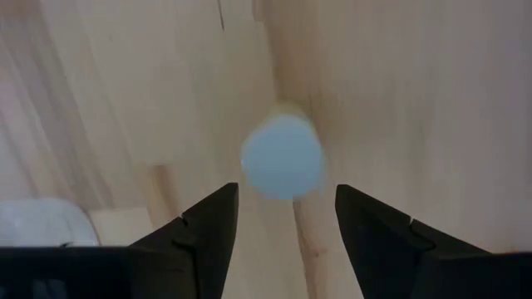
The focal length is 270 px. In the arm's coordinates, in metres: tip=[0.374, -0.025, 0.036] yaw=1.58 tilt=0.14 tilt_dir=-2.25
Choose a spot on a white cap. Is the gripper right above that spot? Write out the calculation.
White cap: pixel (283, 156)
Going straight down, the gripper lands at: (294, 164)
Error right in the picture ~ -0.003 m
Error up in the picture ~ 0.020 m
Picture right, in the arm's axes = (cos(yaw), sin(yaw)) = (cos(1.58), sin(1.58)) = (-0.009, 1.000)
Picture up, in the arm's axes = (-sin(yaw), cos(yaw)) = (-1.000, -0.009)
Move = error right * picture right + error up * picture up = -0.003 * (-0.009, 1.000) + 0.020 * (-1.000, -0.009) = (-0.020, -0.003) m
Target = tip + move = (0.374, -0.025) + (-0.020, -0.003) = (0.354, -0.028) m
Length of the move = sqrt((-0.020)**2 + (-0.003)**2) = 0.02022 m
Lined up (within 0.02 m)? 0.02022 >= 0.02, so no
